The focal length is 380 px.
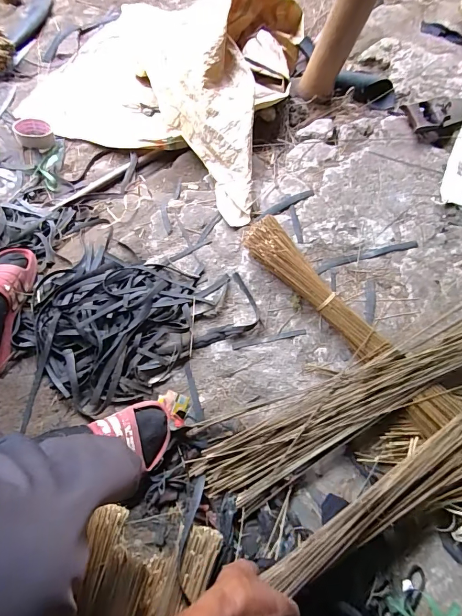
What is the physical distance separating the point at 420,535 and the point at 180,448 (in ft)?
1.33

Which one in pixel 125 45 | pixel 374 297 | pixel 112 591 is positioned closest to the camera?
pixel 112 591

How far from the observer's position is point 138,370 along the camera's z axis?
2.246 feet

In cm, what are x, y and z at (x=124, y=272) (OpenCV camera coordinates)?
(-20.9, -7.1, 72.5)

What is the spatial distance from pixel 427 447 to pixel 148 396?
1.522 ft

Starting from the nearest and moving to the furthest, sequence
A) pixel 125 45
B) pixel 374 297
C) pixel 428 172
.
pixel 374 297
pixel 428 172
pixel 125 45

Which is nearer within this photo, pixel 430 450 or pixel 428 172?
pixel 430 450

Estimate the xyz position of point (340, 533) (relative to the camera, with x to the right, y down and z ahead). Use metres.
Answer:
(0.150, 0.312, 0.569)

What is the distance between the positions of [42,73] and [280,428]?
1095 mm

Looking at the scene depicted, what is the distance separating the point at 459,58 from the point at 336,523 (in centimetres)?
115.5

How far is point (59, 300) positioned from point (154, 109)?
0.58 m

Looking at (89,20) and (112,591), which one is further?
(89,20)

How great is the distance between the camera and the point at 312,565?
54.3 centimetres

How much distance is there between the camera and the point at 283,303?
0.75 metres

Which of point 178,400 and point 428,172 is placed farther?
point 428,172

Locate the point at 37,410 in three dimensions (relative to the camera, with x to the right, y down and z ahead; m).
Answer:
(-0.336, 0.177, 0.651)

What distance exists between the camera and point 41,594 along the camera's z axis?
213 mm

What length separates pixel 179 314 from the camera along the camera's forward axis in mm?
720

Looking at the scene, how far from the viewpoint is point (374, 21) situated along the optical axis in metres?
1.07

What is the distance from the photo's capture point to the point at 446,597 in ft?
2.10

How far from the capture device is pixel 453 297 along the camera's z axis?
0.79 metres

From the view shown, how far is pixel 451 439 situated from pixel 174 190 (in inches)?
27.66

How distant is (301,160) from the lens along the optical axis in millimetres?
849
